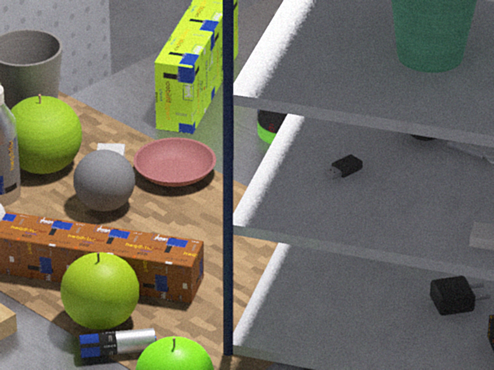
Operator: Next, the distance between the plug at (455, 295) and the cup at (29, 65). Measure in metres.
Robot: 0.54m
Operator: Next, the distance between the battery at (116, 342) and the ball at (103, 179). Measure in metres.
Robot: 0.23m
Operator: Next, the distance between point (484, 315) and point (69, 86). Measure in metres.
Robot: 0.99m
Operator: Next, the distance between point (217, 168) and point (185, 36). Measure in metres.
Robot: 0.16m
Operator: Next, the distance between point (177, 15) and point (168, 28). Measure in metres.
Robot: 0.05m
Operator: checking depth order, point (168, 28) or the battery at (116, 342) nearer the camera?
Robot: The battery at (116, 342)
